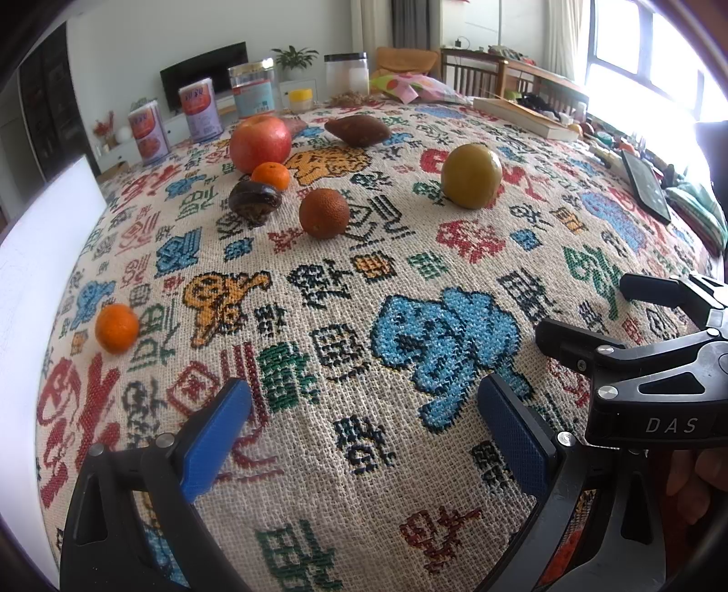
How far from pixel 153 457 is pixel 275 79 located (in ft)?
1.83

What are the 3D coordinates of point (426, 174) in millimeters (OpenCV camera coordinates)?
(59, -115, 231)

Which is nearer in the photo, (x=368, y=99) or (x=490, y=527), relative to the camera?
(x=490, y=527)

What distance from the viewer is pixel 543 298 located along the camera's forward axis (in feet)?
0.45

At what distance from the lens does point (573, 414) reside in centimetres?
9.4

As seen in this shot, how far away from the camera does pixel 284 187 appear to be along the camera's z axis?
0.22m

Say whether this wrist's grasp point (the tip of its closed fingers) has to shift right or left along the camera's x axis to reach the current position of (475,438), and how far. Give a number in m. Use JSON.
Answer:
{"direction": "right", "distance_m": 0.045}

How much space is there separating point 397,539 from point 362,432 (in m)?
0.04

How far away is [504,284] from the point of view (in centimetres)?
14.5

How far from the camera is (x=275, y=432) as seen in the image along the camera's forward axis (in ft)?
0.33

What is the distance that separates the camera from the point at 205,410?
0.08 meters

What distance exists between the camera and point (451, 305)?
13.7 cm

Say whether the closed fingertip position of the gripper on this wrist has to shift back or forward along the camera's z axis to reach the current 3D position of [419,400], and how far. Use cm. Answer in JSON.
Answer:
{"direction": "back", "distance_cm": 2.4}

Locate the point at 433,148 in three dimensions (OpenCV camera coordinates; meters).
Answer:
(0.082, -0.171, 0.275)

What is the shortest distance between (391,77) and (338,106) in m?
0.14

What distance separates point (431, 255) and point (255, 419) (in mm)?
129

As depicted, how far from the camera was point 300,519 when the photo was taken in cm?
7.8

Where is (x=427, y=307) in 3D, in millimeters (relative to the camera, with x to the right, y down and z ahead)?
(33, 3, 137)

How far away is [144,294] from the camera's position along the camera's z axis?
154 millimetres

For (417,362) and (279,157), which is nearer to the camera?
(417,362)

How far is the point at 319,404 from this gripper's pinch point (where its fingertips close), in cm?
2.9

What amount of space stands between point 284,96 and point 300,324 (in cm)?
281.9

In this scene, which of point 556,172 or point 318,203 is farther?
point 556,172

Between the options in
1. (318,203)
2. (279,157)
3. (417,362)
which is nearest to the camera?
(417,362)

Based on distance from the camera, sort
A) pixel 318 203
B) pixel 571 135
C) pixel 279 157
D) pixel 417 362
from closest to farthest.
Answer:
1. pixel 417 362
2. pixel 318 203
3. pixel 279 157
4. pixel 571 135

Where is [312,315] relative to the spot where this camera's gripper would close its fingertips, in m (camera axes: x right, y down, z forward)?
(-0.023, -0.028, 0.007)

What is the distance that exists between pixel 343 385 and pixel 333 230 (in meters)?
0.09
